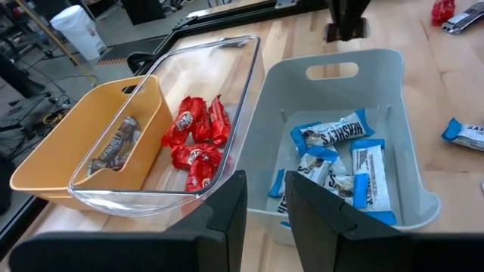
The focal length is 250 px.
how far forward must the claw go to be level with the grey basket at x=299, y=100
Estimated 8.8 in.
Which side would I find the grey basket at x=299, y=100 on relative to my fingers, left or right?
Right, no doubt.
